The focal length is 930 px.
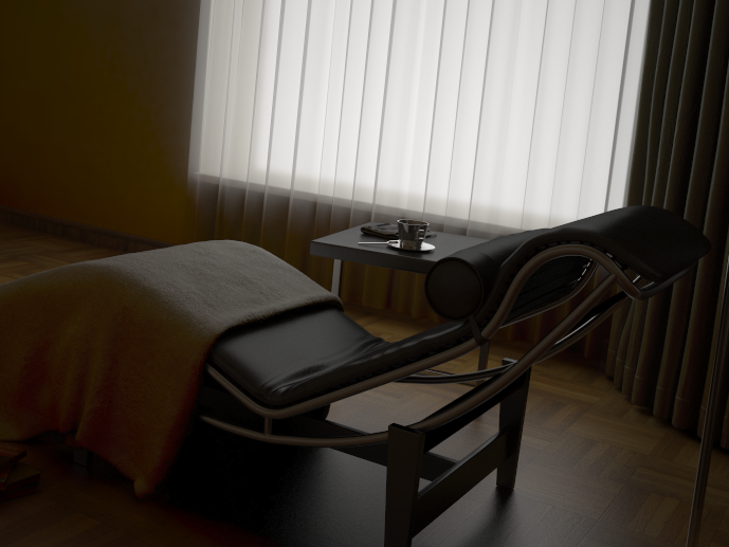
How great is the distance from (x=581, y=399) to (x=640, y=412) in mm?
198

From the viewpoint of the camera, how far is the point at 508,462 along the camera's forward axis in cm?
248

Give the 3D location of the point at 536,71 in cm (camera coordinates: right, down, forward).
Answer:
(67, -78, 357)

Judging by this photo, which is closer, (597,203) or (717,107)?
(717,107)

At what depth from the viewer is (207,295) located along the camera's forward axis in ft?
7.66

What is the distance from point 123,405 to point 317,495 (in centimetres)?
52

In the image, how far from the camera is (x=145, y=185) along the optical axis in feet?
15.6

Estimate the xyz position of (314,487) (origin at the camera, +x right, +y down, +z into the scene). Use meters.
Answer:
(-0.12, 0.53, 2.40)

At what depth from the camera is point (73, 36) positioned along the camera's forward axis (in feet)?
16.0

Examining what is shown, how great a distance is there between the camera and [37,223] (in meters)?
5.20

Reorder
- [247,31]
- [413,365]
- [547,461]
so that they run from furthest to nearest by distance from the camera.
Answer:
[247,31], [547,461], [413,365]

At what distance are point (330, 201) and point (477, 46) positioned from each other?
958 millimetres

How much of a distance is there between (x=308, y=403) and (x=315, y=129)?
2.26 m

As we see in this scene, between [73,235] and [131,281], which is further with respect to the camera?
[73,235]

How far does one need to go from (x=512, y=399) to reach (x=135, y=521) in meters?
0.97

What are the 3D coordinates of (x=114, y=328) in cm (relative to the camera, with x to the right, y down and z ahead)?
(-60, 13, 227)

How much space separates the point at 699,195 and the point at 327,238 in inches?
46.4

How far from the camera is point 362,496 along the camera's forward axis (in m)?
2.37

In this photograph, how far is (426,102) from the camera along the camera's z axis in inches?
150

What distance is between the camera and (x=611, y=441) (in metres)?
2.89

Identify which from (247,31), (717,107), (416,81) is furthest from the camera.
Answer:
(247,31)

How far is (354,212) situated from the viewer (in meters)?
4.02

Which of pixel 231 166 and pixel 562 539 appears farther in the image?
pixel 231 166
